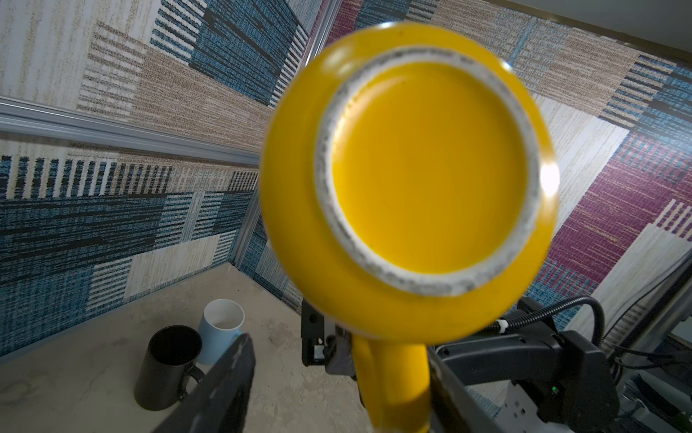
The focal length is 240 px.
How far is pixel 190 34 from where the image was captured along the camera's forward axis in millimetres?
436

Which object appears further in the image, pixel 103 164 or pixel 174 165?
pixel 174 165

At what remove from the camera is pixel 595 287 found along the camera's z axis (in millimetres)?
587

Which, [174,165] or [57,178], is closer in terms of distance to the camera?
[57,178]

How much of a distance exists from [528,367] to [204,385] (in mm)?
314

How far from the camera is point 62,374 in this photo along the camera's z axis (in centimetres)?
39.2

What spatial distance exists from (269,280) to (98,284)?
462mm

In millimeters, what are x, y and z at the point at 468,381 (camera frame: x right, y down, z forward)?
(132, 158, 238)

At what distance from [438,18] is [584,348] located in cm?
70.3

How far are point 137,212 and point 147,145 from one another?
0.17 meters

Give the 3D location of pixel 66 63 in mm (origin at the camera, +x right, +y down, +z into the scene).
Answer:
(-351, -180, 316)

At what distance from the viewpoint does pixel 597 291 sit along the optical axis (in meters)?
0.59

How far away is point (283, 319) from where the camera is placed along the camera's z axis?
72.8 centimetres

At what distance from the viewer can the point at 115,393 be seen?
0.40 meters

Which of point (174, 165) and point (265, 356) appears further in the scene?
point (265, 356)

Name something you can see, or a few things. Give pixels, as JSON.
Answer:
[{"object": "black mug", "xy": [168, 360]}, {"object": "white cup", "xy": [221, 326]}]

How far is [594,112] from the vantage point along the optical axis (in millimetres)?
545

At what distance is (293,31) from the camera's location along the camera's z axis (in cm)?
66.6
